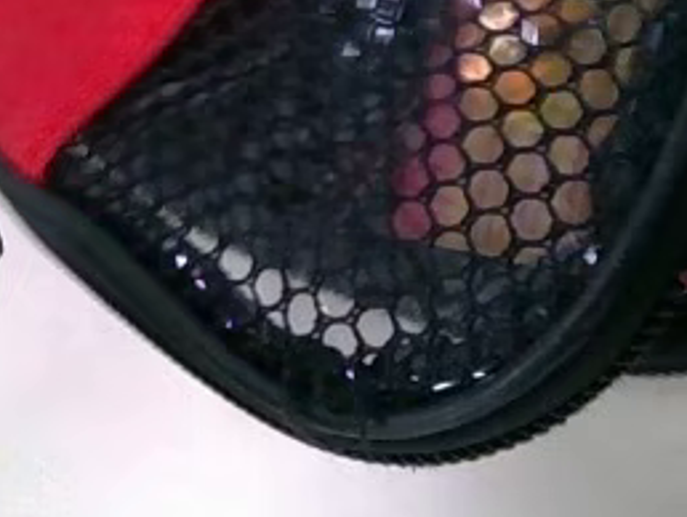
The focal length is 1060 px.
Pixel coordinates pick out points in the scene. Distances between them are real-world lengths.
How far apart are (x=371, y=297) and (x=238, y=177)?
0.075 feet

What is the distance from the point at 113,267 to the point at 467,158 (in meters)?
0.046

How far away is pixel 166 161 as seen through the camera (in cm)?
12.5

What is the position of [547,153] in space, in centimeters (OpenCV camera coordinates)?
(1.8, -1.0, 9.8)

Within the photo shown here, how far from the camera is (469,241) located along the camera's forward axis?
4.05 inches

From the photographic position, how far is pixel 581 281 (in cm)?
9.4

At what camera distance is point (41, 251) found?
0.147 m

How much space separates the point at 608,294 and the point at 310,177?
37 mm

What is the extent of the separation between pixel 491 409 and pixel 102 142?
60 mm

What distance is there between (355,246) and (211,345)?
2.0cm

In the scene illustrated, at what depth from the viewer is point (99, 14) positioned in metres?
0.134

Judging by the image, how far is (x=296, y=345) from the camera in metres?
0.112

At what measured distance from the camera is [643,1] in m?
0.092

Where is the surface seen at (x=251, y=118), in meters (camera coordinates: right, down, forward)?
(-0.011, -0.016, 0.121)

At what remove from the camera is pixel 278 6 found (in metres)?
0.121

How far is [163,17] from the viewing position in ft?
0.423

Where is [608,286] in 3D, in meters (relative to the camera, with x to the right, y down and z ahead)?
(0.022, 0.002, 0.092)
